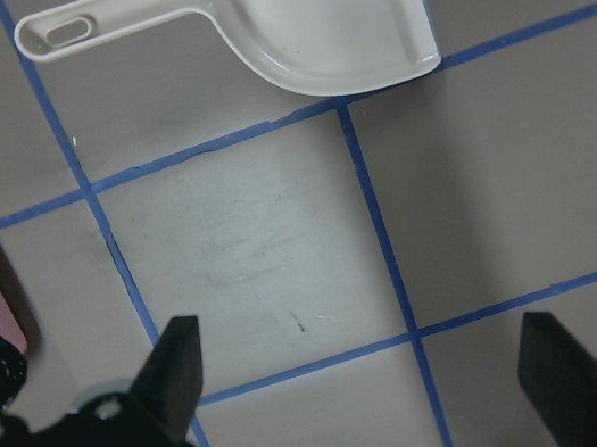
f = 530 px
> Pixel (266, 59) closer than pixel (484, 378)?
yes
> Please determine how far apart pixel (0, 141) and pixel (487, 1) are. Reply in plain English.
approx 44.7 centimeters
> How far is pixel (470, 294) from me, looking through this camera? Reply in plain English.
It's 49.3 centimeters away.
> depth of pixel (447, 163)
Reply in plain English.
Around 47.2 centimeters.
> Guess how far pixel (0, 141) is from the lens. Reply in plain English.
I'd estimate 47.4 centimeters.
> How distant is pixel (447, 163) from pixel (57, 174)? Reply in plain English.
Roughly 35.2 centimeters in a straight line.
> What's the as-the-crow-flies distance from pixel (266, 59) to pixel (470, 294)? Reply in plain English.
Straight line: 28.3 centimeters.
